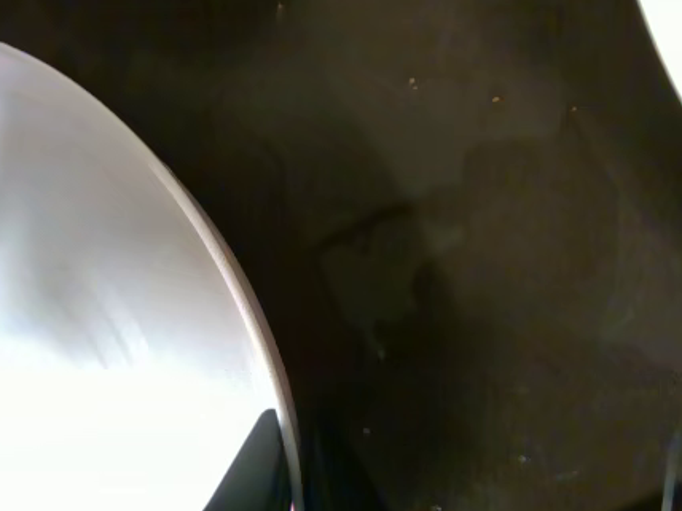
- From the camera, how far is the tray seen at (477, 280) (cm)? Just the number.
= 9.4
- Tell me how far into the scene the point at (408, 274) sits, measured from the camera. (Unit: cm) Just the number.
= 9.8
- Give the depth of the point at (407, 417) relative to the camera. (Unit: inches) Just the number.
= 4.0
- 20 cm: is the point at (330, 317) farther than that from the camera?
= Nope
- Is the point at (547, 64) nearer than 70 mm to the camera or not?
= Nope
